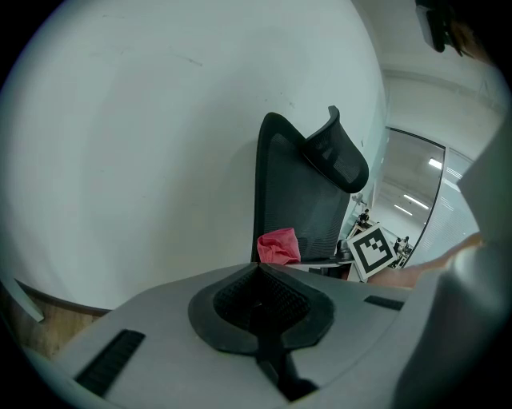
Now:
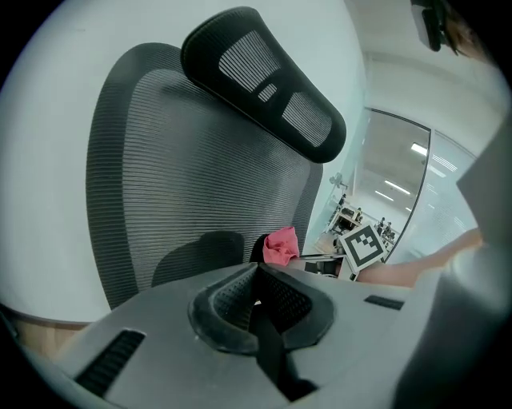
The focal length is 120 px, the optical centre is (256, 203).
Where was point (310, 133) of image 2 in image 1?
[348, 176]
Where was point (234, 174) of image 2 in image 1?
[311, 203]
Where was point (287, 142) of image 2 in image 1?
[334, 182]
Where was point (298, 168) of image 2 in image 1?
[337, 196]
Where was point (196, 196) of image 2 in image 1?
[297, 214]
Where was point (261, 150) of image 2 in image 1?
[322, 188]
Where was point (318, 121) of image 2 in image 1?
[352, 169]
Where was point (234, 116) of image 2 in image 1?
[314, 170]
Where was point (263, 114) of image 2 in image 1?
[327, 169]
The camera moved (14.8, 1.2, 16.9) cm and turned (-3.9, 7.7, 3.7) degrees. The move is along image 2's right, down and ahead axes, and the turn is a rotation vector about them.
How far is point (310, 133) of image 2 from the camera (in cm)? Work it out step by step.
Match in image 1: (348, 176)
Lens distortion: too large to triangulate
Depth by eye ≈ 23.0 cm
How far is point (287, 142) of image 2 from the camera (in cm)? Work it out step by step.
Match in image 1: (334, 182)
Lens distortion: too large to triangulate
Depth by eye ≈ 23.3 cm
